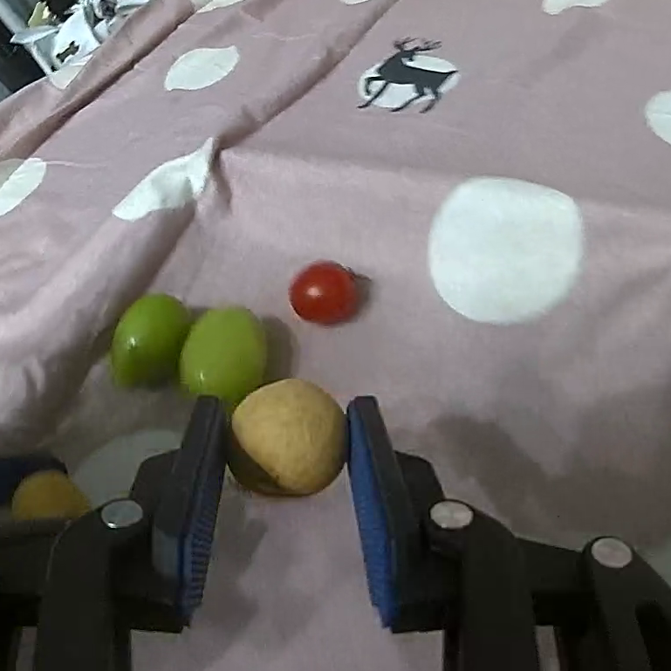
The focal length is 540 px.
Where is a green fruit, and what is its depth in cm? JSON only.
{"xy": [149, 336], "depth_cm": 22.7}
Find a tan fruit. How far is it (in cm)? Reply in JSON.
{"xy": [290, 427], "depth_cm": 10.7}
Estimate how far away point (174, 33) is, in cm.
50.4
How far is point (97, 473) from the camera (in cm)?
21.6
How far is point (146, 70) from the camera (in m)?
0.47
